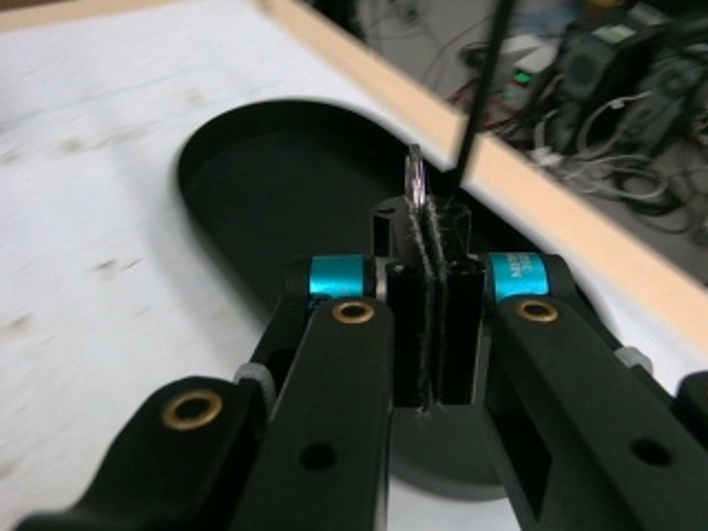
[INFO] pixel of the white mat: (45,222)
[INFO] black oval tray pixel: (244,167)
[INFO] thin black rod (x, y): (479,91)
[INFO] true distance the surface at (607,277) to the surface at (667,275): 4.9 cm
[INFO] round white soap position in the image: No round white soap visible
